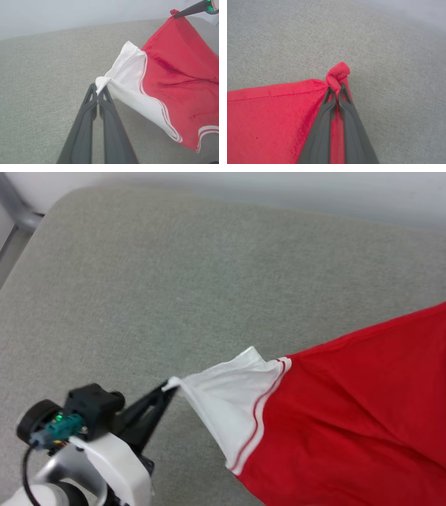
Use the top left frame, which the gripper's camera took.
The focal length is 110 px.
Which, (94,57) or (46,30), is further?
(46,30)

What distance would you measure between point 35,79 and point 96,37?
0.23m

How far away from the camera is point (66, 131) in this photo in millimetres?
212

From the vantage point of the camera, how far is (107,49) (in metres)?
0.34

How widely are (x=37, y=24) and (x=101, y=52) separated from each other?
40.4cm

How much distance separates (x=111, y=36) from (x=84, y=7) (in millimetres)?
270

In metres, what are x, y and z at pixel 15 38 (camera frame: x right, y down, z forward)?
(-0.344, -0.159, 0.369)

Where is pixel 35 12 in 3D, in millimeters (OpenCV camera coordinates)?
(-328, -312, 453)

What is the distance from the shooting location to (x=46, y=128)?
209mm

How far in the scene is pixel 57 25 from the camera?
0.53 meters

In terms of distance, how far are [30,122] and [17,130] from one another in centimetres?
2.6

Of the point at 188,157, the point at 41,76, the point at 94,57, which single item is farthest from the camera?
the point at 94,57

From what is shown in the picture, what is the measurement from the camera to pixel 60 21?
523 mm

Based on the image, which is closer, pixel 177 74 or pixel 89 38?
pixel 177 74

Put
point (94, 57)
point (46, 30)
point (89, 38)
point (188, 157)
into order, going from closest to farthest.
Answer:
point (188, 157) < point (94, 57) < point (89, 38) < point (46, 30)

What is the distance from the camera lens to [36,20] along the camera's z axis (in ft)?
1.57

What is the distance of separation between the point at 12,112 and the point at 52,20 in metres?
0.47

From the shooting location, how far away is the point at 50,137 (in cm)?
20.3

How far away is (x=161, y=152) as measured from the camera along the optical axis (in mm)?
221

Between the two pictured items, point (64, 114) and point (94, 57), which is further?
point (94, 57)

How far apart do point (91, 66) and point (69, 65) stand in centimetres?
6.0

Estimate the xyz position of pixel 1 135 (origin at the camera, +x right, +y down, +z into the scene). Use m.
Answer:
(-0.206, 0.104, 0.193)

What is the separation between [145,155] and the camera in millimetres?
215
